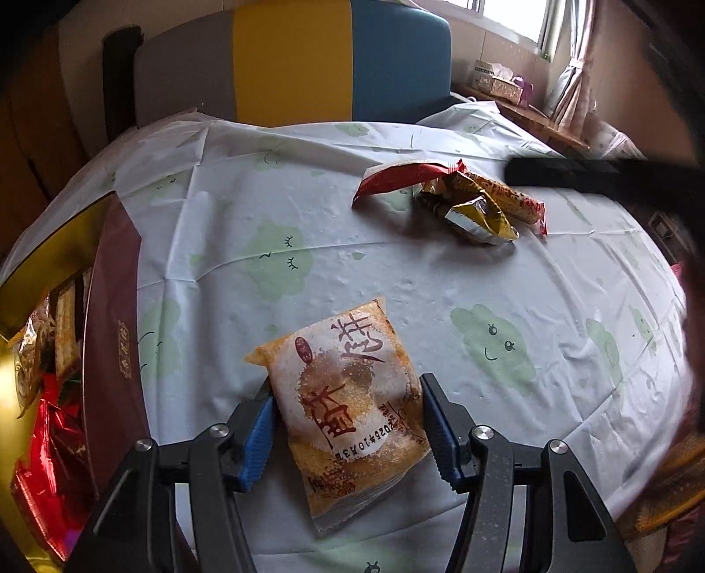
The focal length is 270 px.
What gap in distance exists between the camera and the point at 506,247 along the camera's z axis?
0.20 m

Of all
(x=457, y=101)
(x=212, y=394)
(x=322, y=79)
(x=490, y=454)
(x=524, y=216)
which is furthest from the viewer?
(x=457, y=101)

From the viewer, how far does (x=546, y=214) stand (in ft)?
0.82

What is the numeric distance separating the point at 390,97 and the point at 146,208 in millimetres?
845

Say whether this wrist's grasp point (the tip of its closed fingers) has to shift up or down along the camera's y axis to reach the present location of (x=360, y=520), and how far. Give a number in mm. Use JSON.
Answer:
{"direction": "down", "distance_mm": 55}

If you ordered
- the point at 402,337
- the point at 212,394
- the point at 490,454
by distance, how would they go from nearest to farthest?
1. the point at 490,454
2. the point at 212,394
3. the point at 402,337

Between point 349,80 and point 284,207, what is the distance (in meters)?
0.77

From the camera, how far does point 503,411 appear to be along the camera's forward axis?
0.392 ft

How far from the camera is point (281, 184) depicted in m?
0.22

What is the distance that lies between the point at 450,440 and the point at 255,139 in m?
0.34

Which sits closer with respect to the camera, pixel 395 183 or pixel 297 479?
pixel 297 479

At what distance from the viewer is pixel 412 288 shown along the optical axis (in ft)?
0.54

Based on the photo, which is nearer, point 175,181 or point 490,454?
point 490,454

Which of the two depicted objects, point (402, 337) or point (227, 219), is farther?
point (227, 219)

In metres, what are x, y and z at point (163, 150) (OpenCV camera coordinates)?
(-0.275, -0.232, 0.277)

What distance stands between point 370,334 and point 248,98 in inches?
35.02

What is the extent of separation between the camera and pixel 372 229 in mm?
192

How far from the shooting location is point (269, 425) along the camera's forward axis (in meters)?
0.09

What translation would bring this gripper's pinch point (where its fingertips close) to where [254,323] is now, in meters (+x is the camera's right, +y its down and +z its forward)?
(-0.051, -0.026, 0.010)

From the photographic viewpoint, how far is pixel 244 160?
246 mm

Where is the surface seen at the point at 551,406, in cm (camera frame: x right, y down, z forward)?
(12.0, 5.9, 12.0)

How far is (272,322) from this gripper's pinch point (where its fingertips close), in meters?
0.05

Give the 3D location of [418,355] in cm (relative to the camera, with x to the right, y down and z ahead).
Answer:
(3.6, 2.5, 13.7)

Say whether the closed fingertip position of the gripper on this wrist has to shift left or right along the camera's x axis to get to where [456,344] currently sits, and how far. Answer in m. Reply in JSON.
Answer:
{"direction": "right", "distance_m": 0.060}

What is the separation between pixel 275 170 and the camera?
0.769 feet

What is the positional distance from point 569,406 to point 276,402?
0.17m

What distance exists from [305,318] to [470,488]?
11.3cm
